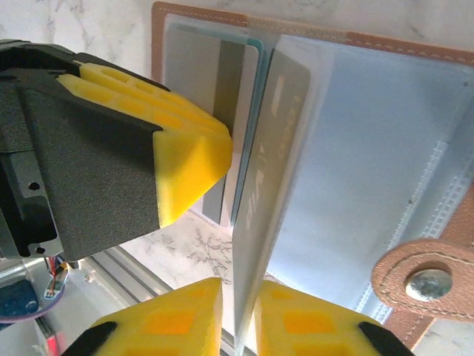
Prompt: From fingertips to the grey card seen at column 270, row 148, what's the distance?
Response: about 5.2 centimetres

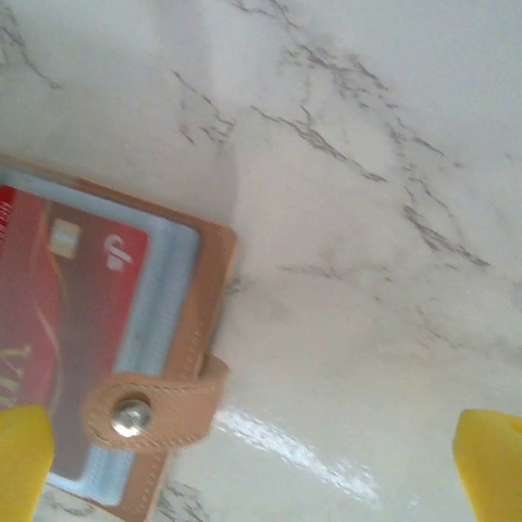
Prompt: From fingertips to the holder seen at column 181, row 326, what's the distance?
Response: about 4.5 centimetres

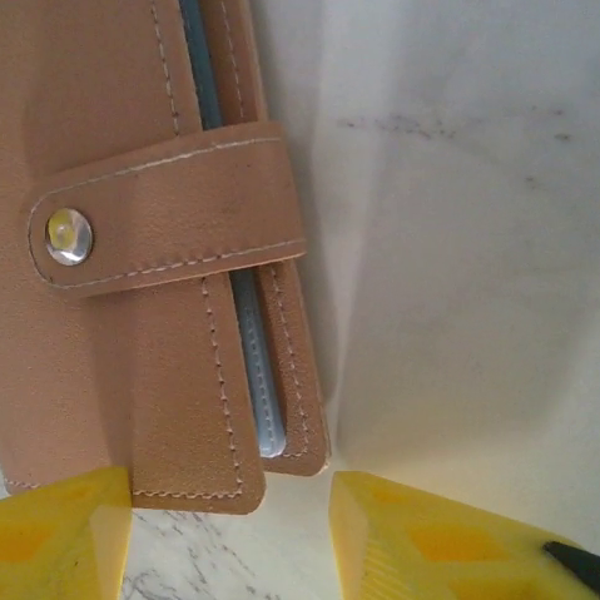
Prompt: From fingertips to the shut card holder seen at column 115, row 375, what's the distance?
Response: about 3.1 centimetres

